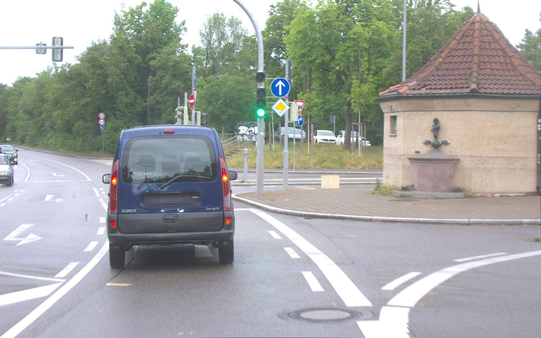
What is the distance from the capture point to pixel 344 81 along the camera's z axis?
60.0 m

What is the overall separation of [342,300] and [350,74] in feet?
164

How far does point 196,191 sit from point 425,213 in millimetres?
10018

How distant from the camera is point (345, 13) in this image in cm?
5672

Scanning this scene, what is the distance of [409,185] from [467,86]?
3000 millimetres

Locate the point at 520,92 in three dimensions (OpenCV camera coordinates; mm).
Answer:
(6298, -1809, 24112)

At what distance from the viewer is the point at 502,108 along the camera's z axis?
952 inches

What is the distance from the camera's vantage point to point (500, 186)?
2426cm

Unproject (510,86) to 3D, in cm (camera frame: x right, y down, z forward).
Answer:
(613, -200, 2453)

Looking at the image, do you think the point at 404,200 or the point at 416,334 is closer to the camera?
the point at 416,334

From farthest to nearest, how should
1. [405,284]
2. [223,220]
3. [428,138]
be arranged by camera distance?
[428,138], [223,220], [405,284]

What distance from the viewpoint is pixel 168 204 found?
1146 cm

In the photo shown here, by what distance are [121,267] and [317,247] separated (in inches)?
163

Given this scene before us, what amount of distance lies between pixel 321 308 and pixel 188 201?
9.41 ft

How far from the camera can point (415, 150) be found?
82.9 feet

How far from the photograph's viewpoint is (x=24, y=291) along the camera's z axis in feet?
35.0

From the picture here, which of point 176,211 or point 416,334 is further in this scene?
point 176,211

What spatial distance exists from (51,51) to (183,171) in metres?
30.4

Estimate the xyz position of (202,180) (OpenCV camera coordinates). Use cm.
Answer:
(-78, 18, 1144)

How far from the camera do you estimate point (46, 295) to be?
10357 millimetres

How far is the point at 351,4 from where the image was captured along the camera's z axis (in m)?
57.9

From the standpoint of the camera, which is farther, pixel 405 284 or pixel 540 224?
pixel 540 224

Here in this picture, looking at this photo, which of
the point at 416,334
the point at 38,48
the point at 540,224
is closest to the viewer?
the point at 416,334
